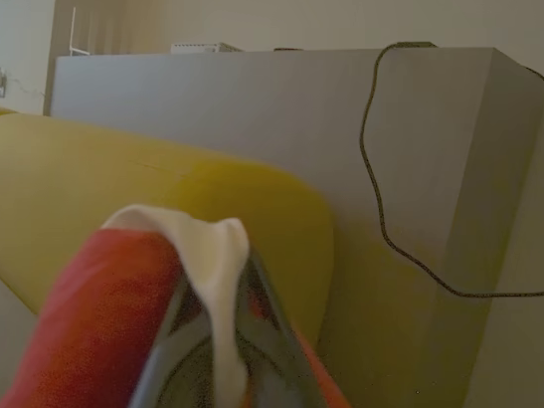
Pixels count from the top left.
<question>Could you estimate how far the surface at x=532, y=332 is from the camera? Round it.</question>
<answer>Approx. 34in</answer>
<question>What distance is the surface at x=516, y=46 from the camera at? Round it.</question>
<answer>Approx. 36in</answer>
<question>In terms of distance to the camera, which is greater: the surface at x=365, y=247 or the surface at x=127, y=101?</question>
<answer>The surface at x=127, y=101</answer>
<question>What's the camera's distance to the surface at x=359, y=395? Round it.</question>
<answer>Approx. 31in</answer>
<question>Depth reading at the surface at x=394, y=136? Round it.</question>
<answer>Approx. 30in</answer>
